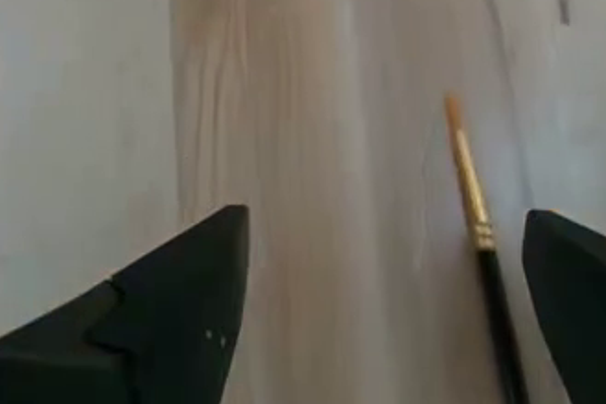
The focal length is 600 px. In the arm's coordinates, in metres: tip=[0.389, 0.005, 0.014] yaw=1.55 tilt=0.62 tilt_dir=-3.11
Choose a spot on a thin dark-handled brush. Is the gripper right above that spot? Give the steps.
Thin dark-handled brush: at (481, 248)
Where the gripper would land: (382, 242)
Gap right in the picture ≈ 0.022 m
Gap up in the picture ≈ -0.001 m
Picture right, in the arm's axes = (cos(yaw), sin(yaw)) = (cos(1.55), sin(1.55)) = (0.021, 1.000)
Picture up, in the arm's axes = (-sin(yaw), cos(yaw)) = (-1.000, 0.021)
Move = gap right × picture right + gap up × picture up = 0.022 × (0.021, 1.000) + (-0.001) × (-1.000, 0.021) = (0.001, 0.022) m
Goal = tip + move = (0.389, 0.005) + (0.001, 0.022) = (0.390, 0.027) m
Distance to move = √(0.001² + 0.022²) = 0.022 m
Lined up (within 0.02 m)? 0.022 ≥ 0.02, so no
